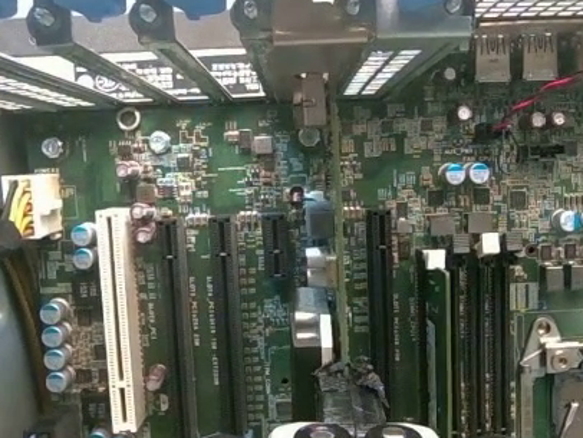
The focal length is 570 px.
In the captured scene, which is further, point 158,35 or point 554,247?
point 554,247

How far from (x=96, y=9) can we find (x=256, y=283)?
0.459 ft

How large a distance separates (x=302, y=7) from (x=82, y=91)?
0.100 meters

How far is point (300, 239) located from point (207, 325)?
0.051 m

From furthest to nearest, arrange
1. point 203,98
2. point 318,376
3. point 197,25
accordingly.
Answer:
point 203,98
point 318,376
point 197,25

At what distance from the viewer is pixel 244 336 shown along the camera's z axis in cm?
23.0

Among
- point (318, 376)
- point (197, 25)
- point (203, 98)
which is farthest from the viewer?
point (203, 98)

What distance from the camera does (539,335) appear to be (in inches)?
8.98

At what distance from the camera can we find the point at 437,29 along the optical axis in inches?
4.47

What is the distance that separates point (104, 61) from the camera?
0.138 meters

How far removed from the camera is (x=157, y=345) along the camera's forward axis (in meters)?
0.230

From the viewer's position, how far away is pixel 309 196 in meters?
0.218

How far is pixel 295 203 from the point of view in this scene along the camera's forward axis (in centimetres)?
22.5

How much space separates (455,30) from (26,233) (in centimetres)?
15.8

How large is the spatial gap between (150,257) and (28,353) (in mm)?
62

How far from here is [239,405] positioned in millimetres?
231

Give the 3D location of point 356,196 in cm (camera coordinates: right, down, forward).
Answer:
(2.6, -0.9, 22.4)

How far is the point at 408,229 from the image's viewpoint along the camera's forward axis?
0.736ft

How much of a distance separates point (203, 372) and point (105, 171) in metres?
0.089

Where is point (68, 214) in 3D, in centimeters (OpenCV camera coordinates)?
(-8.7, -0.2, 22.6)

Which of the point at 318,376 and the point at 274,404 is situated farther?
the point at 274,404

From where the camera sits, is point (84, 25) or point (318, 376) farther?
point (318, 376)

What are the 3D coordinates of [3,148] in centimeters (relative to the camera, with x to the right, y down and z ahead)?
(-10.9, -2.7, 22.0)
